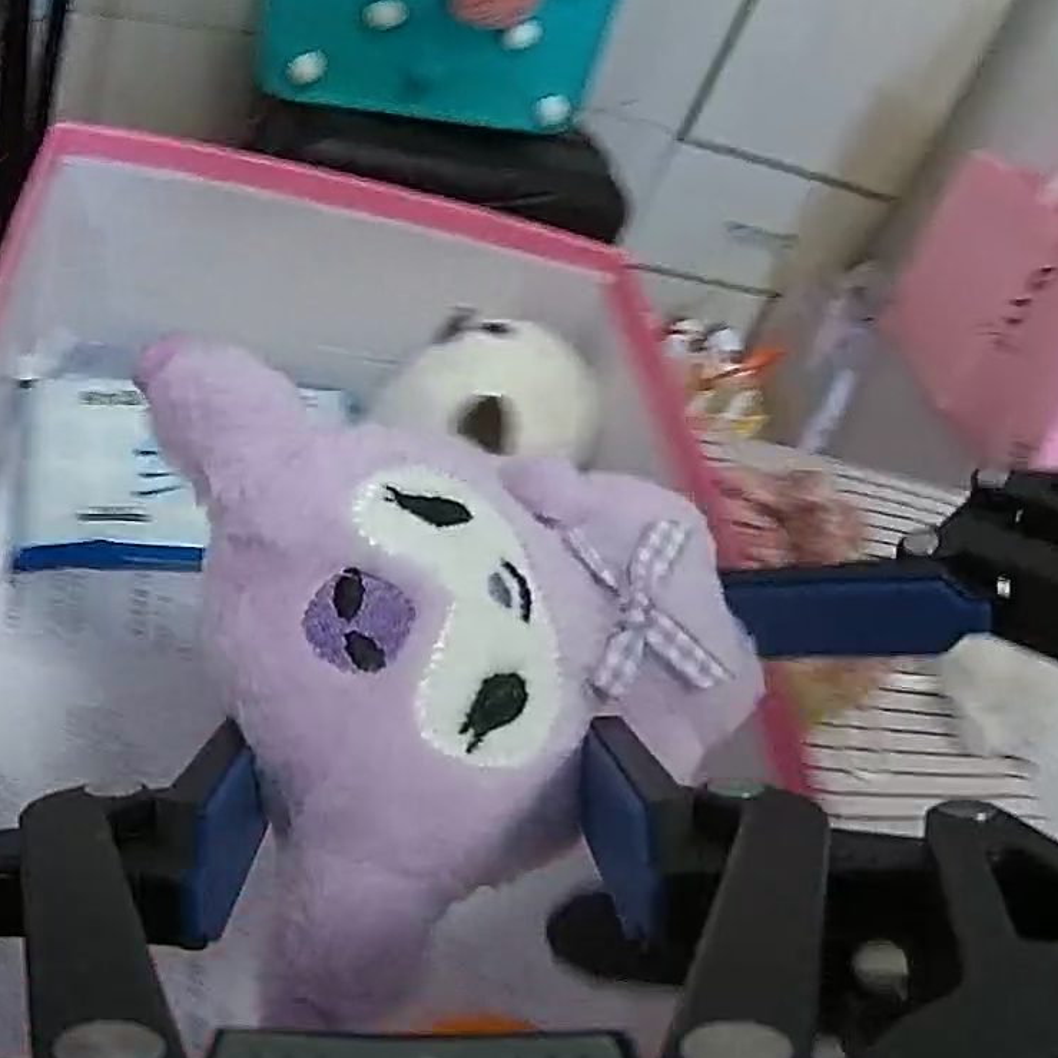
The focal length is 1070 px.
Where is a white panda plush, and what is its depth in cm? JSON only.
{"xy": [508, 387], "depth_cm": 33.3}
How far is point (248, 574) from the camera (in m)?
0.151
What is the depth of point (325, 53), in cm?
83.7
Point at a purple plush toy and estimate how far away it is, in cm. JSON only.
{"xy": [421, 613], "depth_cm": 14.5}
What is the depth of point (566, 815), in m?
0.145
